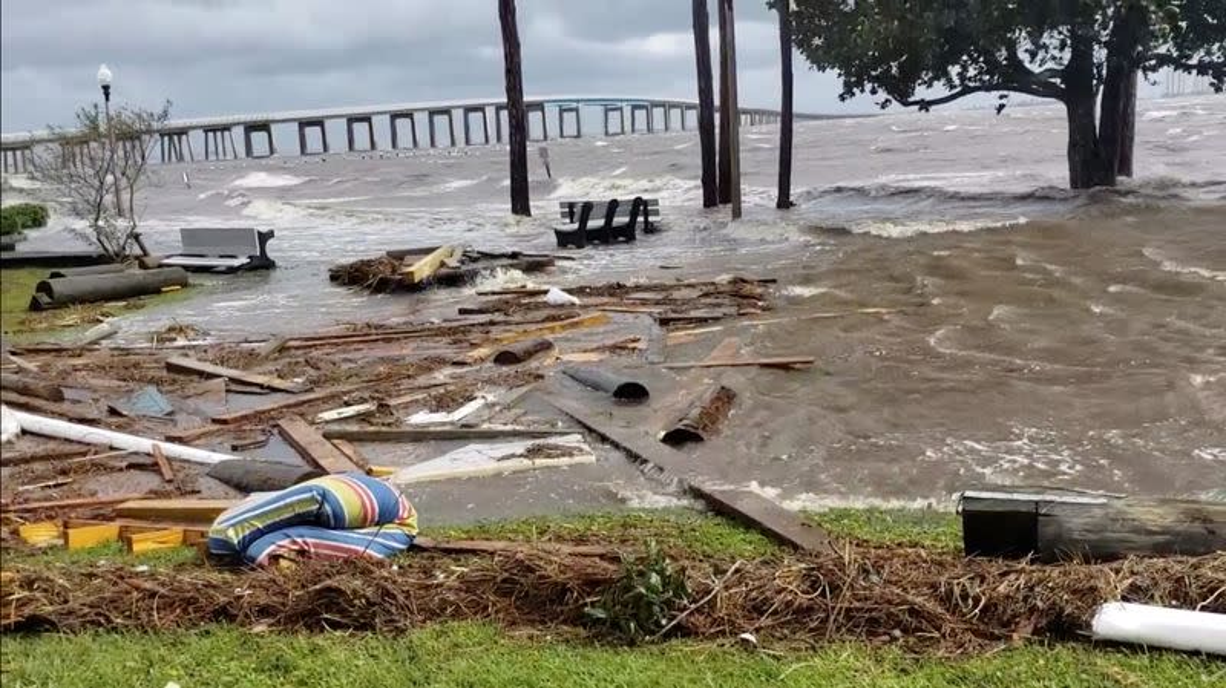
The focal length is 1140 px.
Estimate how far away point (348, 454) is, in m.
7.594
